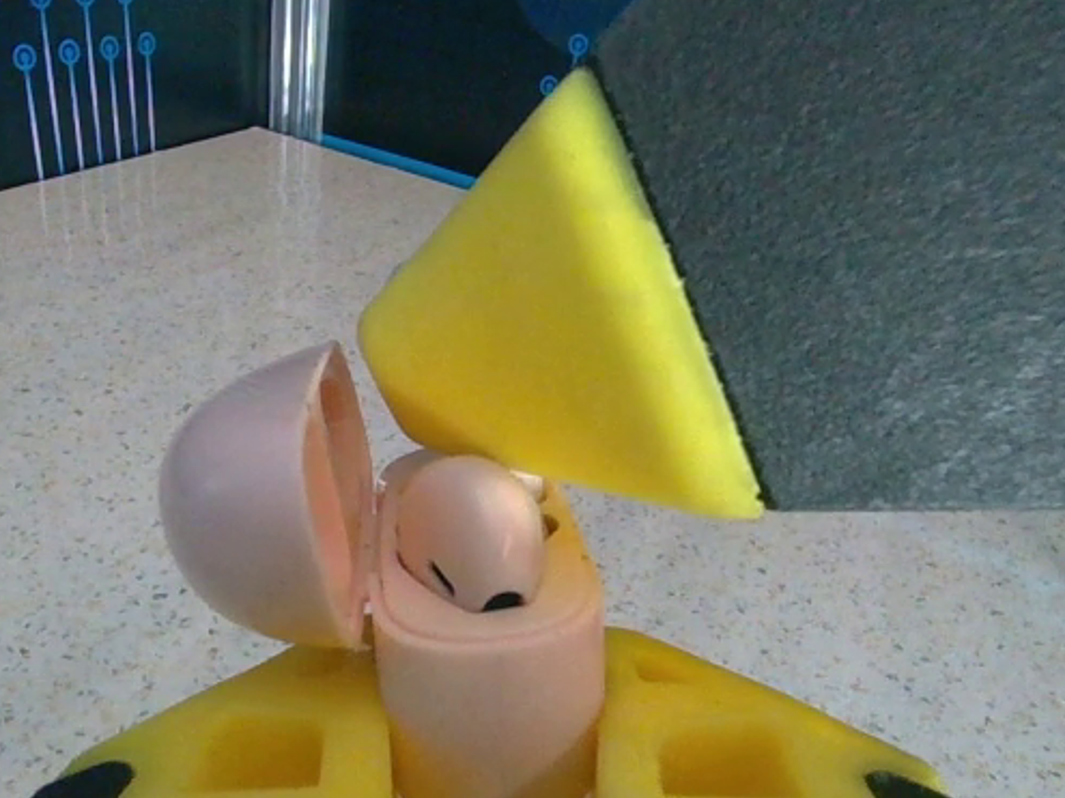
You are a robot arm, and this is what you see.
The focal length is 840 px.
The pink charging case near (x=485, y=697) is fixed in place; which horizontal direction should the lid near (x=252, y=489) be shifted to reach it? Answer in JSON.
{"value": "right"}
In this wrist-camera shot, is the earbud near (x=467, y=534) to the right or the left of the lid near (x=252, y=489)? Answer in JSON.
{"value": "right"}
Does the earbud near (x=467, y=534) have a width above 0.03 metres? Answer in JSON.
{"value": false}
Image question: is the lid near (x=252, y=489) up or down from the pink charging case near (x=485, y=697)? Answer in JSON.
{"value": "up"}
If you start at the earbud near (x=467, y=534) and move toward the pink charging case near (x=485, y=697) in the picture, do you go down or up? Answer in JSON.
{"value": "down"}
